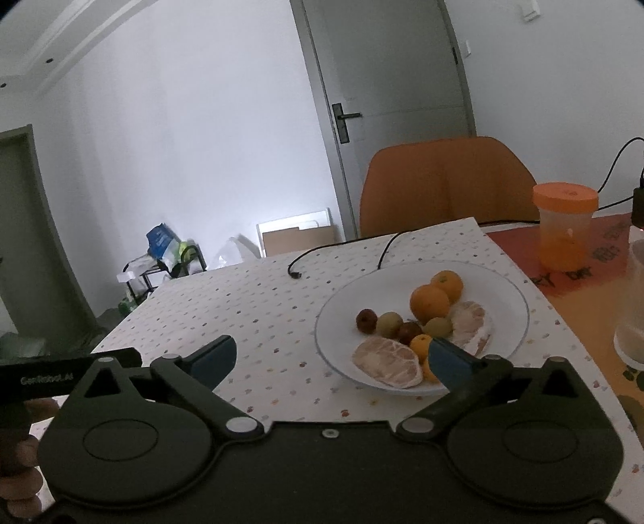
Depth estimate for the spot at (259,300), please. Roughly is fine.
0.44 m
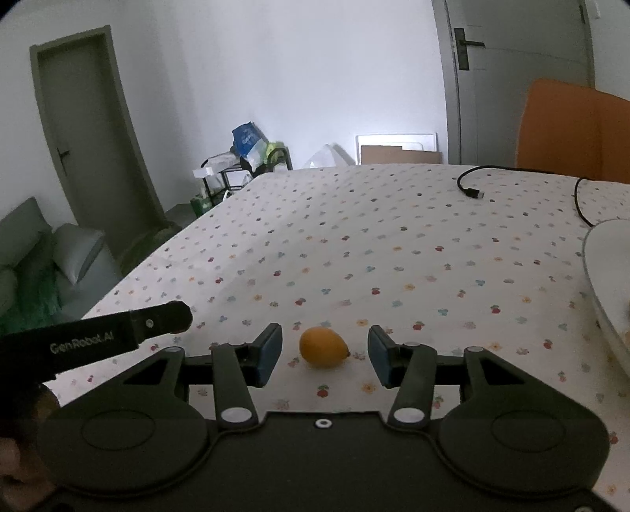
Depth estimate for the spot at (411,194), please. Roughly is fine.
0.33 m
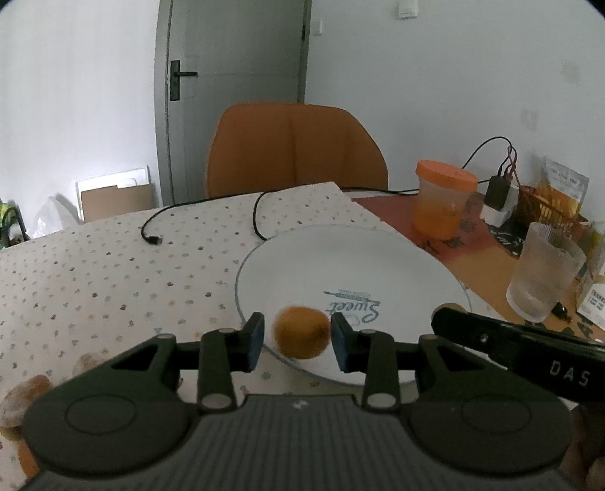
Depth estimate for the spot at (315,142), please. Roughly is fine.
0.69 m
